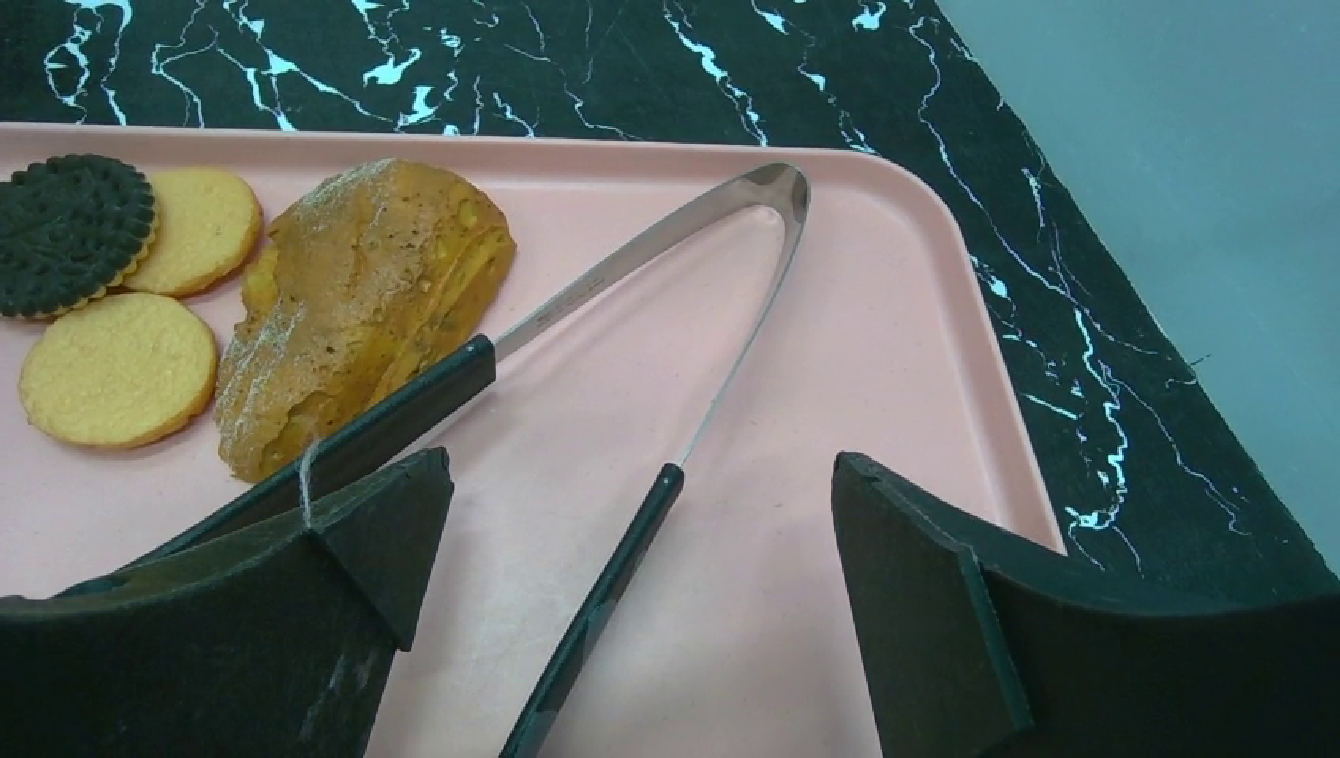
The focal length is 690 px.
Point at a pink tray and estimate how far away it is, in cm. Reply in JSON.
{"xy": [885, 395], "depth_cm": 20.6}
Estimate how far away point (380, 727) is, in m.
0.15
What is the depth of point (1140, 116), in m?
0.26
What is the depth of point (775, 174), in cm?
22.9
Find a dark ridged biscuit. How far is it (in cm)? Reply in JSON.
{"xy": [70, 229], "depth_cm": 17.4}
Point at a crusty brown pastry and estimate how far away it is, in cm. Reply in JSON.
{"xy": [365, 300], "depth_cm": 16.9}
